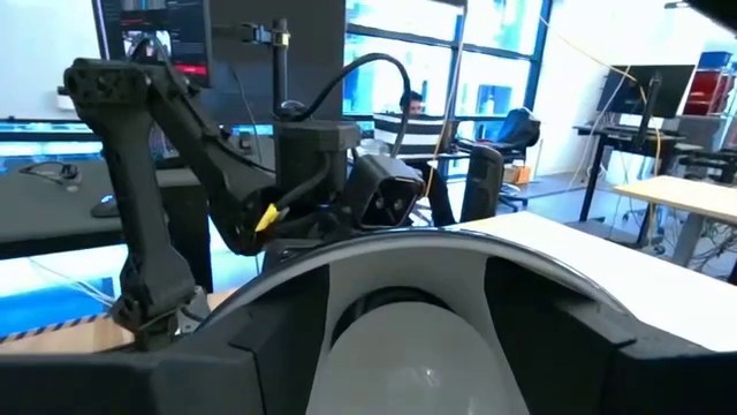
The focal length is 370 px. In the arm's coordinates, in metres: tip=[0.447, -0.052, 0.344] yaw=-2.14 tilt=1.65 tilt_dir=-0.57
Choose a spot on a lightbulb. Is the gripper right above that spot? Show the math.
Lightbulb: pixel (403, 357)
Where the gripper would land: (410, 278)
Gap right in the image ≈ -0.002 m
Gap up in the image ≈ -0.008 m
Image right, in the arm's axes = (cos(yaw), sin(yaw)) = (cos(-2.14), sin(-2.14)) = (-0.539, -0.842)
Image up, in the arm's axes = (-sin(yaw), cos(yaw)) = (0.842, -0.539)
Move = gap right × image right + gap up × image up = -0.002 × (-0.539, -0.842) + (-0.008) × (0.842, -0.539) = (-0.006, 0.006) m
Target = tip + move = (0.447, -0.052) + (-0.006, 0.006) = (0.441, -0.046) m
Distance to move = √((-0.006)² + 0.006²) = 0.008 m
Lined up (within 0.02 m)? 0.008 < 0.02, so yes
